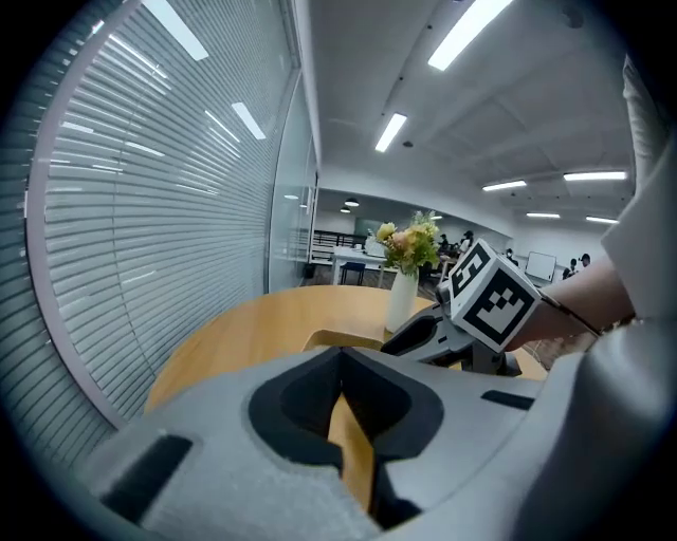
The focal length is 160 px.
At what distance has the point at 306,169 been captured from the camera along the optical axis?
2.008 m

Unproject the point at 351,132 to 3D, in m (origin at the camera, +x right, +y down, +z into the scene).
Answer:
(0.329, -3.409, 3.253)

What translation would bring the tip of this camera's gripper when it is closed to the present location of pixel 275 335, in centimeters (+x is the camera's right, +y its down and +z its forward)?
(-16.7, 11.5, 26.1)

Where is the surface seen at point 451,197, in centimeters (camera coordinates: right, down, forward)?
(354.0, -227.2, 416.1)

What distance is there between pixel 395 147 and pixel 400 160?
39.1 cm

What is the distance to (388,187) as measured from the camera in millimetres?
4150

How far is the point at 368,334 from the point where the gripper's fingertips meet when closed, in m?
0.360

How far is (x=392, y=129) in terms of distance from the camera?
2.044 meters

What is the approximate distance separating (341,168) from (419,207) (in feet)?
8.613

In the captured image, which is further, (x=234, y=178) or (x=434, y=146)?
(x=434, y=146)

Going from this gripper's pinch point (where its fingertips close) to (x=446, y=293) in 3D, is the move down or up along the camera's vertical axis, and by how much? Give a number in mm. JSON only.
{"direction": "up", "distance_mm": 25}

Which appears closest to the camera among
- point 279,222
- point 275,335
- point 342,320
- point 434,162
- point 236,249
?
point 275,335

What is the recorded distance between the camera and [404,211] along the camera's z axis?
16.306 ft

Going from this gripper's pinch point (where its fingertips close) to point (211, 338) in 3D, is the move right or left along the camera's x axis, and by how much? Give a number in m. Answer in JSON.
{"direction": "left", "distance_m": 0.307}

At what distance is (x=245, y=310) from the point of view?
456mm

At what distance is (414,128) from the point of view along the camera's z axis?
9.038 ft

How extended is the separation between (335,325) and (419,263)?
293 mm

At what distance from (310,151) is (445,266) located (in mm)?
3958

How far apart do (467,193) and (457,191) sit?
0.400 m

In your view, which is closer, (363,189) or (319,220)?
(363,189)

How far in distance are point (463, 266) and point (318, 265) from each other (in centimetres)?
455.6

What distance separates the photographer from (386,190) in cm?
418.2

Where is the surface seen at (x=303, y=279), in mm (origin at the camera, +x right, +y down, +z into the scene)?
(-773, 228, 3423)

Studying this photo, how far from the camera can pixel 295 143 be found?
1.267m

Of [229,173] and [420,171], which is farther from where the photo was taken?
[420,171]

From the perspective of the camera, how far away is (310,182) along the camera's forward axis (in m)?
2.658

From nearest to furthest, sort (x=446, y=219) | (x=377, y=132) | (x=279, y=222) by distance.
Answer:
(x=279, y=222) → (x=377, y=132) → (x=446, y=219)
